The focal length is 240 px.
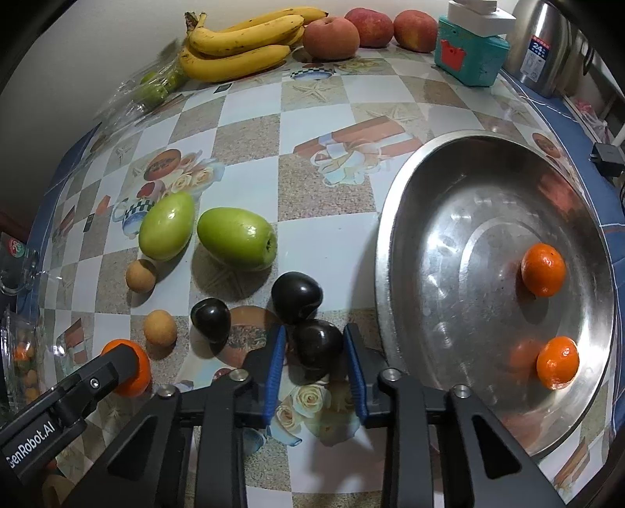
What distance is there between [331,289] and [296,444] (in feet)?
0.326

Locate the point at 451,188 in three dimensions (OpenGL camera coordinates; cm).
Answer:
(9.9, 5.7, -14.3)

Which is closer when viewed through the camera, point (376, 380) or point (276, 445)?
point (376, 380)

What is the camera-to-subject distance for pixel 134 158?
0.216 m

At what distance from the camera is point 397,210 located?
0.116 metres

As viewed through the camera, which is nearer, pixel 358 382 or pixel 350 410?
pixel 358 382

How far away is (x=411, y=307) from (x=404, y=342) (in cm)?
2.2

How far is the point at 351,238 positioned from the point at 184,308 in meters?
0.124

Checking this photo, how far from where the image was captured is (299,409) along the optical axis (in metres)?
0.123

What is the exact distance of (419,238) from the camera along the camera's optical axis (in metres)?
0.137

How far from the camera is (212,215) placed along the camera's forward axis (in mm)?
132

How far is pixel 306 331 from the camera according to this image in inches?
4.79

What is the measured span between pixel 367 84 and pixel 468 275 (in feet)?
0.699

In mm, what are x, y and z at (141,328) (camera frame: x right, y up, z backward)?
(-134, -48, -152)

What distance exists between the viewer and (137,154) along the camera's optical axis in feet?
0.714

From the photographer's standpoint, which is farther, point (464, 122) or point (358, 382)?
point (464, 122)

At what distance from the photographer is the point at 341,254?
14.7 cm
